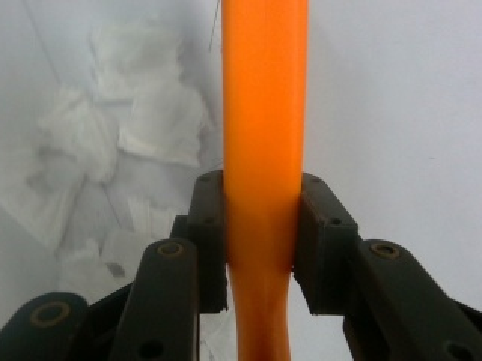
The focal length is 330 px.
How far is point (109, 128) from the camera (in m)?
0.184
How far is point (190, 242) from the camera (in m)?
0.075
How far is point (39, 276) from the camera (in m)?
0.175
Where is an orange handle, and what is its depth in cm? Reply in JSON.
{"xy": [262, 23], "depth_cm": 7.8}
